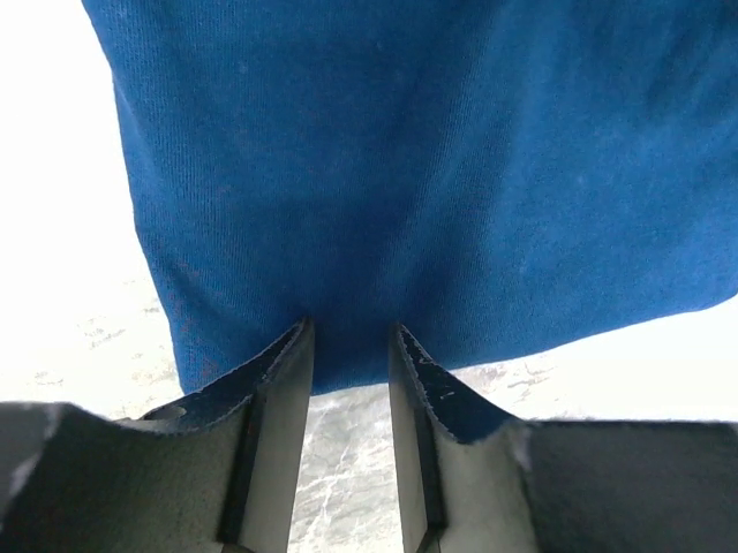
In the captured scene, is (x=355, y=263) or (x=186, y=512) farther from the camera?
(x=355, y=263)

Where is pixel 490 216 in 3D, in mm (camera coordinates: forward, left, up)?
(150, -41, 21)

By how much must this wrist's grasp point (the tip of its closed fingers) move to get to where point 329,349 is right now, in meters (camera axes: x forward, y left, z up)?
(0.007, 0.007, -0.007)

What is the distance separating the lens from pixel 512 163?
144 millimetres

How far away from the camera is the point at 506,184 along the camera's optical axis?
14.7 cm

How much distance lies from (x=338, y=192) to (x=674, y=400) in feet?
0.748

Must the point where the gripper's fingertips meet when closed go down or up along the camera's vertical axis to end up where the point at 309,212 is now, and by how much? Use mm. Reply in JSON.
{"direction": "up", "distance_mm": 37}

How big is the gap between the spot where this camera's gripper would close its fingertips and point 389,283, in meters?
0.021

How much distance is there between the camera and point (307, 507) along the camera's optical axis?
7.68 inches

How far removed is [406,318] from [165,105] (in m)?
0.099

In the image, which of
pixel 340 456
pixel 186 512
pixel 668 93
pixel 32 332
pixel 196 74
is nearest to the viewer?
pixel 186 512

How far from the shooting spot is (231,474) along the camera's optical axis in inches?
2.68

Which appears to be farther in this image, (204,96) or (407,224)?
(407,224)

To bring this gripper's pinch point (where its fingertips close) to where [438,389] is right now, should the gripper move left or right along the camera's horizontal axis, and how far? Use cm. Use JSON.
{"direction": "right", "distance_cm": 2.0}

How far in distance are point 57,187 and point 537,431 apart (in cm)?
12.7

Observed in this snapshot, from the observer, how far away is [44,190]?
11.3cm

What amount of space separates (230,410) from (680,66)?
0.171 metres

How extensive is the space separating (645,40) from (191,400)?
0.537ft

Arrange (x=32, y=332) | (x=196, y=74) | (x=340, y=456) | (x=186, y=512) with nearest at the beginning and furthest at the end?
(x=186, y=512) < (x=196, y=74) < (x=32, y=332) < (x=340, y=456)

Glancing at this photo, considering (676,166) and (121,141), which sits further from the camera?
(676,166)

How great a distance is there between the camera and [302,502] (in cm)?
19.2

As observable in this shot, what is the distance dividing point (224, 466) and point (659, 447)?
0.055m

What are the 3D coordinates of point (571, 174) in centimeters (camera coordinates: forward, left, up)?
(15.4, -7.0, 3.6)

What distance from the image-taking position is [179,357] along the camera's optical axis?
139mm

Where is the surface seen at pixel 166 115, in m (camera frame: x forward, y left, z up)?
(0.108, 0.048, 0.040)

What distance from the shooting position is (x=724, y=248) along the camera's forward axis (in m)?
0.185

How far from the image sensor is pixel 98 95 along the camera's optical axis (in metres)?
0.108
